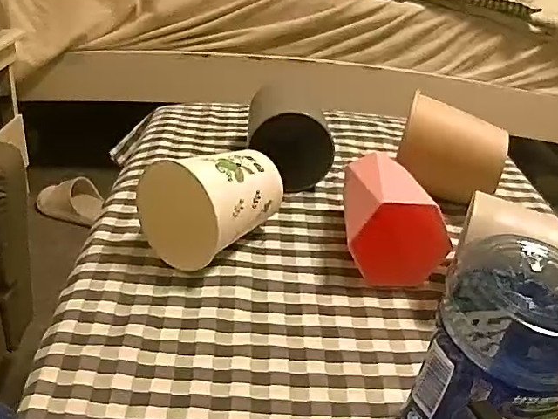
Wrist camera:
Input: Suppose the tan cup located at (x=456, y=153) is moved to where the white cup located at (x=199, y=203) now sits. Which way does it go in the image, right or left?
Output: left
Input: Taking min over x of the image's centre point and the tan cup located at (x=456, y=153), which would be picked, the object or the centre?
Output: the centre
